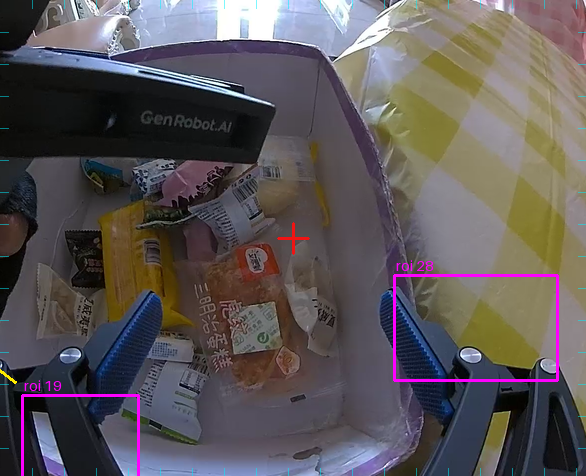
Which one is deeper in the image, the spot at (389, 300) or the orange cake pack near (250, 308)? the orange cake pack near (250, 308)
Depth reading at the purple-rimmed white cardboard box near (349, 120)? around 0.200 m
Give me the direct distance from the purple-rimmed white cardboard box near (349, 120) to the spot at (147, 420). around 0.263 m
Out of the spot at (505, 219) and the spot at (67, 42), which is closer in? the spot at (505, 219)
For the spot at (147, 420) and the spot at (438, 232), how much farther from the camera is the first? around 0.029 m
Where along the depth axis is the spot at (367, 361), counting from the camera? around 0.172 m
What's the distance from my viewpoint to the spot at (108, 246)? around 0.217 m
